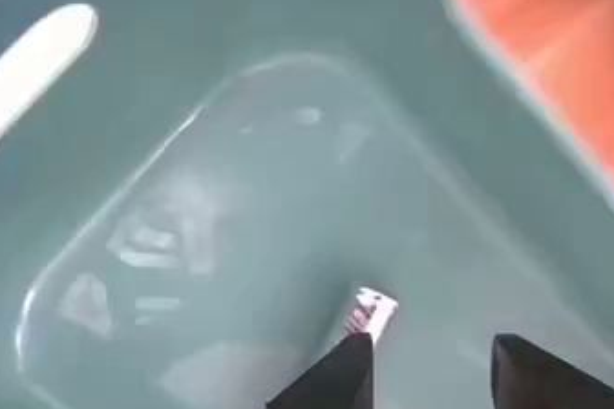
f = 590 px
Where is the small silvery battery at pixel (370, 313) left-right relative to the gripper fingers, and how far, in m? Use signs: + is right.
-0.011
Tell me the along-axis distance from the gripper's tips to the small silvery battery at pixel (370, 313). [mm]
46
